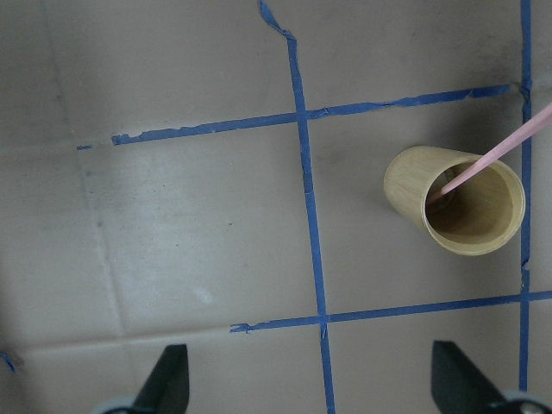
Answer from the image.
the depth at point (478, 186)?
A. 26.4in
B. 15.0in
B

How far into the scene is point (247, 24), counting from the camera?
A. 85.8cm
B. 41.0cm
B

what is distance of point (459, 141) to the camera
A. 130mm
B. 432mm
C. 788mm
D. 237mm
B

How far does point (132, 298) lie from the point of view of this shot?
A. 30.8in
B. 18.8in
B

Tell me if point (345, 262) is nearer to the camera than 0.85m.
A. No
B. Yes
B

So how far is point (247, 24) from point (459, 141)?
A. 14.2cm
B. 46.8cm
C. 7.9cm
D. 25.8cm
D

